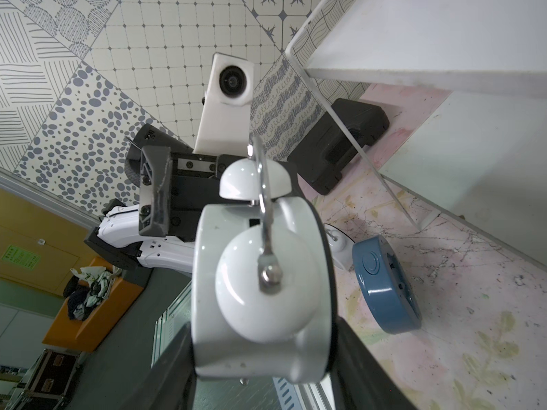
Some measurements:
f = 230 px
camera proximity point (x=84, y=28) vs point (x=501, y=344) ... point (x=501, y=344)
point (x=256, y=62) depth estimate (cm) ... 62
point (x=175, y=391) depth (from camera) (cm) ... 7
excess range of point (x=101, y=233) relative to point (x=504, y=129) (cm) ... 14
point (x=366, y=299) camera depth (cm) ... 30
